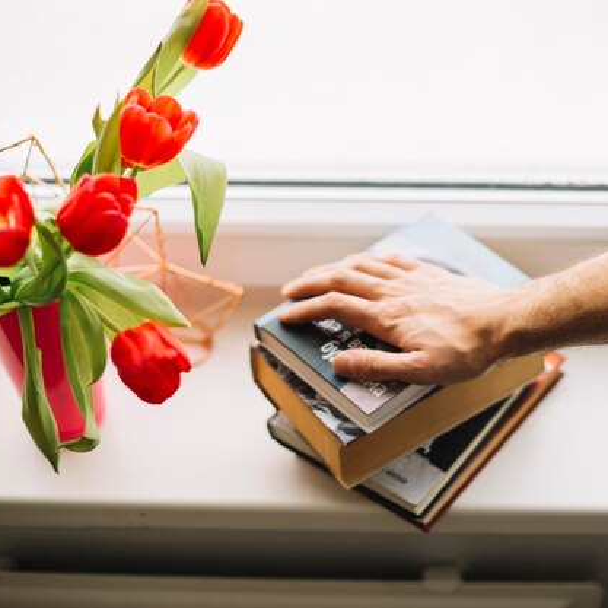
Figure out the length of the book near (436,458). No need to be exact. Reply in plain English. The estimate for the length of the book near (436,458) is 20 cm.
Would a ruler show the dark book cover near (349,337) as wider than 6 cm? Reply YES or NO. YES
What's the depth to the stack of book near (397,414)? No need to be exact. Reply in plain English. In this image, the depth of the stack of book near (397,414) is roughly 69 cm.
